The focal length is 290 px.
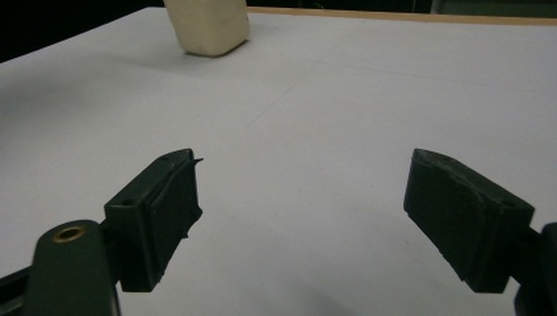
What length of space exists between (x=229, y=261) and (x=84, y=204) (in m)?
0.121

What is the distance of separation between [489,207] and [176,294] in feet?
0.456

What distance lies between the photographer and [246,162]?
0.690ft

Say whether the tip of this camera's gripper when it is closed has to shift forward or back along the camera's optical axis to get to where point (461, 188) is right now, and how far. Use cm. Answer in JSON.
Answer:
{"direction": "back", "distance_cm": 3.5}

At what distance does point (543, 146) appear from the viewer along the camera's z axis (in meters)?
0.182

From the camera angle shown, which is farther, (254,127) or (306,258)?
(254,127)

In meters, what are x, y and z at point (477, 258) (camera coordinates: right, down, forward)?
(0.052, 0.026, 0.073)

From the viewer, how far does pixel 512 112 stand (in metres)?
0.211

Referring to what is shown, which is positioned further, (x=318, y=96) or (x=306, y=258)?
(x=318, y=96)

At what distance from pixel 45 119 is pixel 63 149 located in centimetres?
8.0

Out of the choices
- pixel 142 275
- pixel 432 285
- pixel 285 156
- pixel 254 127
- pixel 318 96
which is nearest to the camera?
pixel 142 275

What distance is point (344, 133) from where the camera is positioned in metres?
0.220

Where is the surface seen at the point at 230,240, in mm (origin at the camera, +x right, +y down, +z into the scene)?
(-27, 46, 163)

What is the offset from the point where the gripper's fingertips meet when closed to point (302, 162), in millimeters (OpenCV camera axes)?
(9, -6, 90)

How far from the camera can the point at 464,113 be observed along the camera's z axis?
0.715 feet

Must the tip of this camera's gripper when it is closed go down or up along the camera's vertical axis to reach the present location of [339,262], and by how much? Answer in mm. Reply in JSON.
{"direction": "down", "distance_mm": 44}

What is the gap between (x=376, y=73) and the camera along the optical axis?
283 mm

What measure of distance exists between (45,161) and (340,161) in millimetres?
250

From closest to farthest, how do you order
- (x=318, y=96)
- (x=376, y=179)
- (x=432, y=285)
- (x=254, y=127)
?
(x=432, y=285) → (x=376, y=179) → (x=254, y=127) → (x=318, y=96)

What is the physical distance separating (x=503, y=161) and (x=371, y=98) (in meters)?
0.109

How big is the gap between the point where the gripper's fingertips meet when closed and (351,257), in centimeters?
6.1

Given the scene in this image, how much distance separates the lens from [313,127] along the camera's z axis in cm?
23.1

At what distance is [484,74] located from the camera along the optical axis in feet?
0.834

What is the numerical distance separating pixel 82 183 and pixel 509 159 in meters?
0.299

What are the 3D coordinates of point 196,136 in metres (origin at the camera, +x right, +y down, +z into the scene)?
(-0.069, -0.019, 0.243)

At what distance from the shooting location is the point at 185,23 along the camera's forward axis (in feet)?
1.128

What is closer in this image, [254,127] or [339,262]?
[339,262]
